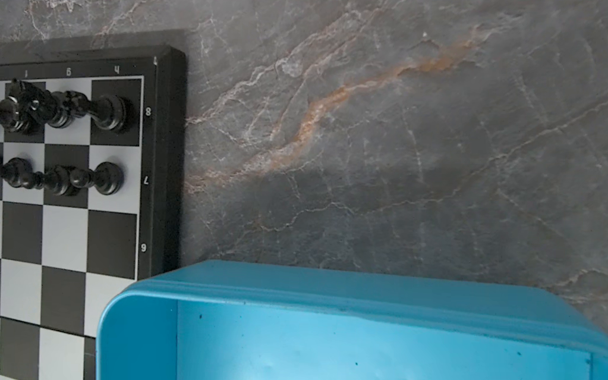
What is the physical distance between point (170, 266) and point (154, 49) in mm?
102

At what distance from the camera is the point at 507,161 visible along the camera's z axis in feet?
0.54

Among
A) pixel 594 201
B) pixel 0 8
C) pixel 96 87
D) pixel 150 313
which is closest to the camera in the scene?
pixel 594 201

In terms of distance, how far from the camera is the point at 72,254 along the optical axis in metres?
0.21

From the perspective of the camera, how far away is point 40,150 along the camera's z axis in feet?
0.70

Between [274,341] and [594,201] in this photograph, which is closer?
[594,201]

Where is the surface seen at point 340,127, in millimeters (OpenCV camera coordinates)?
(16, -26, 185)

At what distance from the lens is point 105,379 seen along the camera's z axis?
15.4 centimetres

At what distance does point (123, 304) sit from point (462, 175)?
0.485 ft

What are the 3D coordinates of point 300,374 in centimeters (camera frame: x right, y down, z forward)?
(-0.2, 8.2, 18.7)

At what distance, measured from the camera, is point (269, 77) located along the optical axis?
195mm

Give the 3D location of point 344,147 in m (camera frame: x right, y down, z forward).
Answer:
(0.018, -0.018, 0.184)

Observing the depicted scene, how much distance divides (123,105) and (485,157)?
0.17 meters

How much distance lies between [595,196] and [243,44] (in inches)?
6.39

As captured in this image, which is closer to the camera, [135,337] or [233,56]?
[135,337]

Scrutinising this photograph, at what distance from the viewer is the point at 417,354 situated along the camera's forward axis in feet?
0.56

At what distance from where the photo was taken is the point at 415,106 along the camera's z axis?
0.576 ft

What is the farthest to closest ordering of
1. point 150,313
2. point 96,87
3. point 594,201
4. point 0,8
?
point 0,8, point 96,87, point 150,313, point 594,201

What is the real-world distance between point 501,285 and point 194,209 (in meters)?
0.15

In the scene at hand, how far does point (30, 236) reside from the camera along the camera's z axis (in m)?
0.22

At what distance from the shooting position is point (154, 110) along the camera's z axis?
0.19m

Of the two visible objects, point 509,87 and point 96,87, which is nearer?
point 509,87

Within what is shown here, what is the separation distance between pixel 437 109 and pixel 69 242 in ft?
0.64
